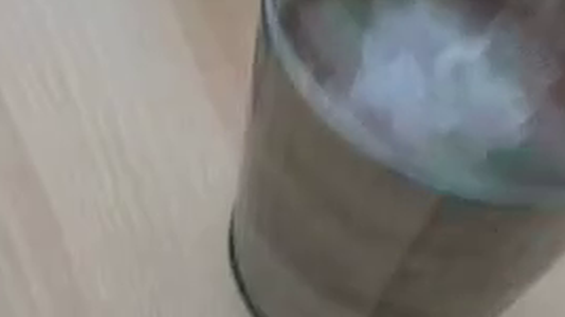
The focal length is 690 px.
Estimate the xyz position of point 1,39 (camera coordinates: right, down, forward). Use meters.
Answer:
(-0.082, -0.034, 0.212)

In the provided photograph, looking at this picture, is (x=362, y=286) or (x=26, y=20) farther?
(x=26, y=20)

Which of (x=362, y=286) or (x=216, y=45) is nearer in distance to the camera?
(x=362, y=286)

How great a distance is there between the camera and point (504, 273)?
0.117 m

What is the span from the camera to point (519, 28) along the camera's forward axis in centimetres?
11.9

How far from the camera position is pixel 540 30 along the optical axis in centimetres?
12.0

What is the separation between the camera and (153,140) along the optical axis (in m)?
0.196

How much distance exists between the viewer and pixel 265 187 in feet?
0.419

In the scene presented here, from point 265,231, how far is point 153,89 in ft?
0.276

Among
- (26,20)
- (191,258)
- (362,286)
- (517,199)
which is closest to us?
(517,199)

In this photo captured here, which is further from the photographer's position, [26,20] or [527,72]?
[26,20]

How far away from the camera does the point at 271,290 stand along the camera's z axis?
150 mm

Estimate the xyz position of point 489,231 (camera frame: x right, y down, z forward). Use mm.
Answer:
(32, 11, 102)

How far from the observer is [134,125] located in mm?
198

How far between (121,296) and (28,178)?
4.3 centimetres

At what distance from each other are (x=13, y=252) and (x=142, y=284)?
0.108 ft

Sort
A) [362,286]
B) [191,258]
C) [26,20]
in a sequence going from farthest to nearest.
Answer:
[26,20]
[191,258]
[362,286]

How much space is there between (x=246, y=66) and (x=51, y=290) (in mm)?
88

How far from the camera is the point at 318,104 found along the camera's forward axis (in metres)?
0.099

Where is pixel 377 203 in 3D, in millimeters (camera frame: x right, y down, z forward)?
(15, 7, 104)

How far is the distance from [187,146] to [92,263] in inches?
1.68

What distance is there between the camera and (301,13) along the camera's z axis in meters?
0.118

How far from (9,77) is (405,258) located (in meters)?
0.139
